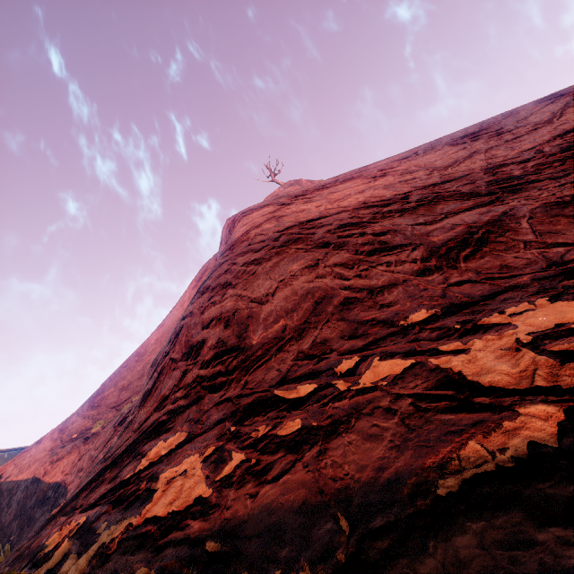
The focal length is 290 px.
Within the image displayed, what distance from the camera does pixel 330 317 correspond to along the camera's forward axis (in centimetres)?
382

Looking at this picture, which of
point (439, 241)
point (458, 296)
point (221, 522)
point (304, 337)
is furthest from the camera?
point (439, 241)

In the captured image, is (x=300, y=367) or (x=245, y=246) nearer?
(x=300, y=367)

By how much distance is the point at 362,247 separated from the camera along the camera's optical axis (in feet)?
15.6

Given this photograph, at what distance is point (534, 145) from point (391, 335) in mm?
7248

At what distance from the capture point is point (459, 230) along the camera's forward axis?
4.14m

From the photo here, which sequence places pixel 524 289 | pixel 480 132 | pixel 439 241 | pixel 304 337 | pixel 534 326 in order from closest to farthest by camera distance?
pixel 534 326 < pixel 524 289 < pixel 304 337 < pixel 439 241 < pixel 480 132

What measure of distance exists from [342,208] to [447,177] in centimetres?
264

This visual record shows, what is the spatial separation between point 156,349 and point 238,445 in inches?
667

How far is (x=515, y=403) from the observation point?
1.39 metres

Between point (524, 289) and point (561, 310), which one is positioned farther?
point (524, 289)

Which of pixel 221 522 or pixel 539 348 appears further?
pixel 539 348

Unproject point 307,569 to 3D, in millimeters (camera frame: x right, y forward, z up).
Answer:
(80, 1138, -1118)

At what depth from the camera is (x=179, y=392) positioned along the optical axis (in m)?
4.32

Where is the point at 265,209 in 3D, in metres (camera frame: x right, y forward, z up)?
(-0.72, 9.85, 2.66)

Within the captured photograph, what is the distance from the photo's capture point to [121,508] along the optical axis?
2.30 m

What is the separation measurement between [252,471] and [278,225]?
6397 mm

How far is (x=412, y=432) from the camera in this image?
5.03 ft

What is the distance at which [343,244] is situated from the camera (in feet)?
16.8

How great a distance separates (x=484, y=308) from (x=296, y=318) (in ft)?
7.48

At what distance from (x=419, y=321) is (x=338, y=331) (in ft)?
3.10

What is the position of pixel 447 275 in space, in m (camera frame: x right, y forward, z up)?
(1.96, 3.49, 0.14)

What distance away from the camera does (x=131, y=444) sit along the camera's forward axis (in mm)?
3881
